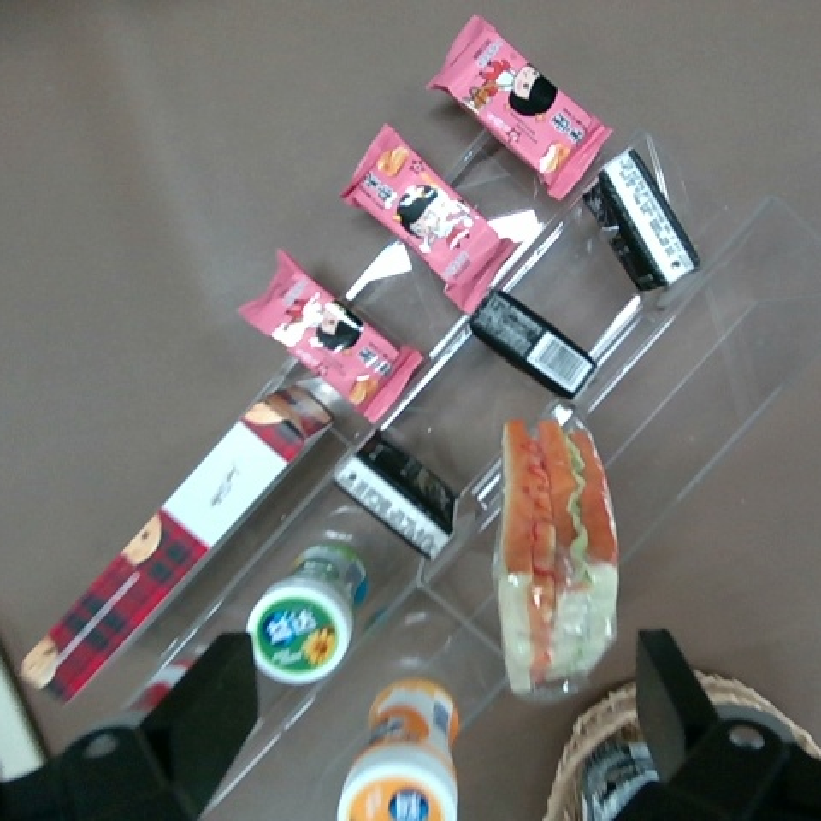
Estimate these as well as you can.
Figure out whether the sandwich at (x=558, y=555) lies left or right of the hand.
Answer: Right
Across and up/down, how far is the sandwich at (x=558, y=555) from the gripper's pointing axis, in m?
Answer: Right by 0.04m / down by 0.02m
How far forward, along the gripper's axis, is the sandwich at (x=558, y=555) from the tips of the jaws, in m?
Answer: Roughly 0.12m
